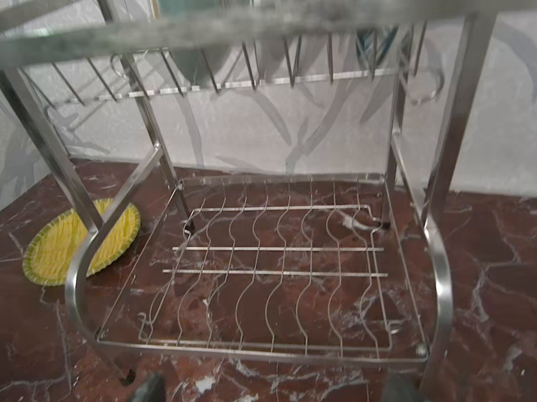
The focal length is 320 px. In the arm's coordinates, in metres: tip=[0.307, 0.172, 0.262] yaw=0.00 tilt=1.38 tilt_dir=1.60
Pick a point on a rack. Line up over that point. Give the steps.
Rack: pixel (270, 273)
Spot straight below the gripper: below the picture
Gap right in the picture ~ -0.030 m
Gap up in the picture ~ 0.255 m
Picture right, in the arm's axes = (cos(yaw), sin(yaw)) = (cos(0.00), sin(0.00)) = (1.000, 0.000)
Picture up, in the arm's axes = (-sin(yaw), cos(yaw)) = (0.000, 1.000)
Move = gap right * picture right + gap up * picture up = -0.030 * (1.000, 0.000) + 0.255 * (0.000, 1.000) = (-0.030, 0.255) m
Goal = tip + move = (0.307, 0.172) + (-0.030, 0.255) = (0.277, 0.427) m
Length of the move = sqrt((-0.030)**2 + 0.255**2) = 0.257 m
Lined up to begin with (within 0.02 m)? 0.257 >= 0.02, so no
